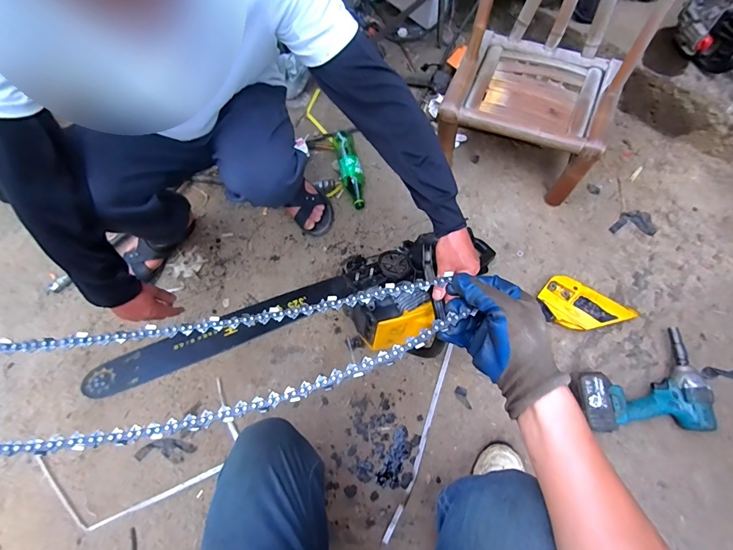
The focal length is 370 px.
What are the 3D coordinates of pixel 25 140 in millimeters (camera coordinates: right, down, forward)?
(-479, -188, 515)

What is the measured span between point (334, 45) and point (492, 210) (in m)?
0.602

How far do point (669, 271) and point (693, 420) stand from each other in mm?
338

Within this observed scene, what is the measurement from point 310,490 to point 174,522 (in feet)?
1.325

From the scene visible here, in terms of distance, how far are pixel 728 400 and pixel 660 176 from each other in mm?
543

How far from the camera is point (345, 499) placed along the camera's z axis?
29.78 inches

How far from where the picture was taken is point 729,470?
27.82 inches

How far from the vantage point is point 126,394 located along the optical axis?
884 millimetres

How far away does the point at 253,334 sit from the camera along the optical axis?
631 mm

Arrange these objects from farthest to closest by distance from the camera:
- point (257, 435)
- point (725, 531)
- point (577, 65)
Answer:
point (577, 65) → point (725, 531) → point (257, 435)

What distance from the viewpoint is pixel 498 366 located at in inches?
14.09

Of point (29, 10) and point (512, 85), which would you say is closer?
point (29, 10)

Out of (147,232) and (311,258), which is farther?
(311,258)

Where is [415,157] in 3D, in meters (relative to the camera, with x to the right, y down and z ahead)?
(0.077, -0.185, 0.580)

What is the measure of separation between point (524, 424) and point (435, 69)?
1104 millimetres

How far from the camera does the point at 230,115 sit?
0.681 metres

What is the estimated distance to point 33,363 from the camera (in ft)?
3.076

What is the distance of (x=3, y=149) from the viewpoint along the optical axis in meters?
0.504

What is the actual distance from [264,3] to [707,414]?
3.338 ft

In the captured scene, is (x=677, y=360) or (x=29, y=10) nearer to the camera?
(x=29, y=10)

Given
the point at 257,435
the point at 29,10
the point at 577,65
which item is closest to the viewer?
the point at 29,10

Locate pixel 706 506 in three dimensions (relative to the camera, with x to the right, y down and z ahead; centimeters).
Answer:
(64.2, 43.7, 69.3)

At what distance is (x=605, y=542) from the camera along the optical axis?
266 millimetres
